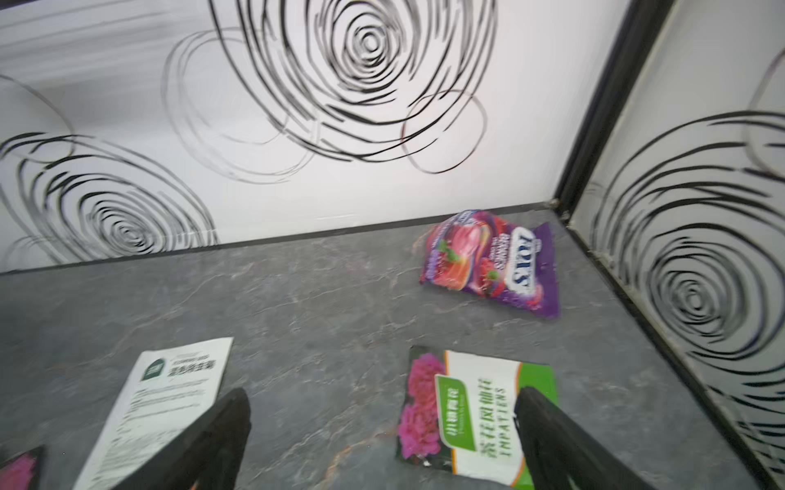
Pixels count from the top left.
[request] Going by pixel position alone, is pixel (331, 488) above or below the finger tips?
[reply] Pixel (331, 488) appears below the finger tips in the picture.
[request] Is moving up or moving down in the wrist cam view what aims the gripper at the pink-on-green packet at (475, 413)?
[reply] I'd say down.
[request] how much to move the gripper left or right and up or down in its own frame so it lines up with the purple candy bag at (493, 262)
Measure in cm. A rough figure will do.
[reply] Move the gripper 14 centimeters to the right and 9 centimeters down.
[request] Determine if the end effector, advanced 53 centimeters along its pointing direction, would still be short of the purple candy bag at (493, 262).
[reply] no
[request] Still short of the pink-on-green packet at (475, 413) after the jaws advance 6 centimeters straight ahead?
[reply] yes
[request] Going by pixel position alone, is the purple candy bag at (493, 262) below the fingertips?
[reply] No.
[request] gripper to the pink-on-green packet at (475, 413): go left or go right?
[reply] Right, that's it.
